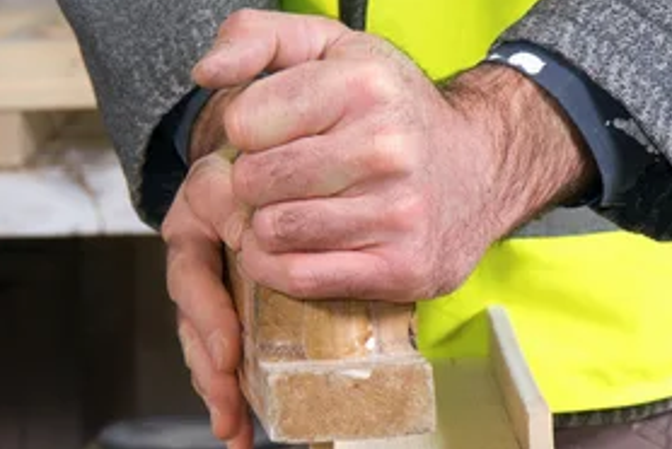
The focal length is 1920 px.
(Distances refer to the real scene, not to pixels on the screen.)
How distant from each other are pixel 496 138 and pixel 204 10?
0.40 m

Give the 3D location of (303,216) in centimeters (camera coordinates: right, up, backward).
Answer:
(-2, 0, -113)

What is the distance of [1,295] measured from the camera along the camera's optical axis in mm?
4349

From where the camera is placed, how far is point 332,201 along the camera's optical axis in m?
1.13

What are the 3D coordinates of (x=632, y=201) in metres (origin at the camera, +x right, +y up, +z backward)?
(0.20, 0.02, -1.29)

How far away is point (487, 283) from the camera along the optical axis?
159cm

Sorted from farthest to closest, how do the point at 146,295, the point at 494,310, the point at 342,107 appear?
1. the point at 146,295
2. the point at 494,310
3. the point at 342,107

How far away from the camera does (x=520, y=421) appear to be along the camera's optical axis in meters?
1.21

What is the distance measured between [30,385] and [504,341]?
121 inches

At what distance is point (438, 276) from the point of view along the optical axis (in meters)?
1.16

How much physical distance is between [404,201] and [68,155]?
1.94 metres

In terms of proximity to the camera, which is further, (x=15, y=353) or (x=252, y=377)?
(x=15, y=353)

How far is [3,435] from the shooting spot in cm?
430

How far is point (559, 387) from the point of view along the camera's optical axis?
1.59 metres

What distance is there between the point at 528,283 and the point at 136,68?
36 cm

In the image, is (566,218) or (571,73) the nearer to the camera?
(571,73)

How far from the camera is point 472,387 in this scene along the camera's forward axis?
141 cm

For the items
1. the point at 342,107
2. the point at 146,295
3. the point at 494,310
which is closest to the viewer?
the point at 342,107

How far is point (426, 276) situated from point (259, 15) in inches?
7.7

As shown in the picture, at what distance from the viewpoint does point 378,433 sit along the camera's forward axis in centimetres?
113

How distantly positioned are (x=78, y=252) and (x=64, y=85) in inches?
60.0

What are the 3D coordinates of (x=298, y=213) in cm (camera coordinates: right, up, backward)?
(-2, 1, -113)
